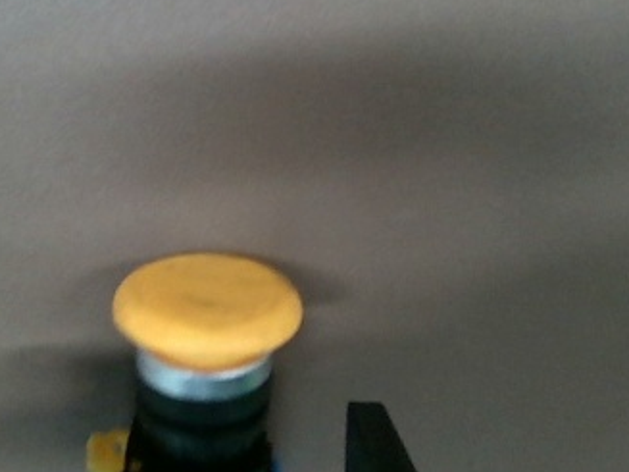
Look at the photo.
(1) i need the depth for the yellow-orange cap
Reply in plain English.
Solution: Looks like 14.8 cm.
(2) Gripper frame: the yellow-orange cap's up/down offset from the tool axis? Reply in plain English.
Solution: About 3.0 cm up.
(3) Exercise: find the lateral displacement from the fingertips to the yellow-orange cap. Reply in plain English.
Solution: 1.0 cm to the right to line up with the yellow-orange cap.
